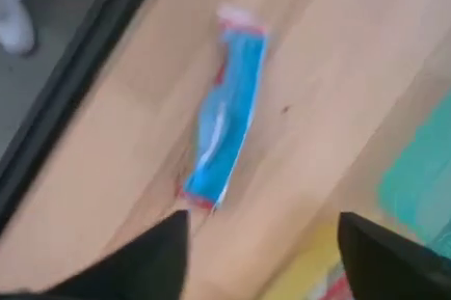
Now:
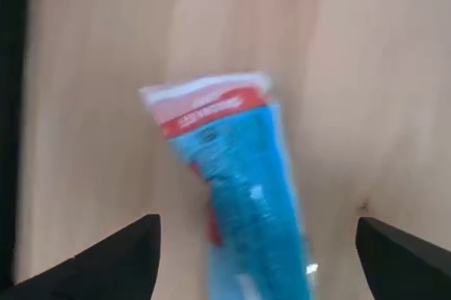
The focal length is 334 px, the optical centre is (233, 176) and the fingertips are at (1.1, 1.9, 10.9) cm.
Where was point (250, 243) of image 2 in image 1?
[236, 89]
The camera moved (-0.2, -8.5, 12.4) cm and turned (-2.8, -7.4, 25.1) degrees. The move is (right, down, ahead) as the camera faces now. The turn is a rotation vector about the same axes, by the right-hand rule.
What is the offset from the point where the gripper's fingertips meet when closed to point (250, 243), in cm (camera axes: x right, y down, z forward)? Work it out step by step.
Same point in image 1: (236, 89)
Lens distortion: small
With the camera's turn undone = (236, 89) rotated by (2.8, 7.4, -25.1) degrees = (237, 69)
Shift in y = 69 − 243 = -174 px
Pixels from centre = 69 − 176 = -107 px
Depth = (focal length × move down − pixels from centre × move ahead) ÷ shift = (334 × (-8.5) − (-107) × 12.4) ÷ (-174) = (-2839 − (-1326.8)) ÷ (-174) = -1512.2 ÷ (-174) = 8.7 cm
Right of the camera = (x − centre x) × depth ÷ focal length = (250 − 233) × 8.7 ÷ 334 = 0.4 cm
Down from the camera = (y − centre y) × depth ÷ focal length = (243 − 176) × 8.7 ÷ 334 = 1.7 cm
From the fingertips = (right, down, depth) − fingertips = (0.4, 1.7, 8.7) − (1.1, 1.9, 10.9) = (-0.7, -0.2, -2.2) cm
Between the fingers? yes
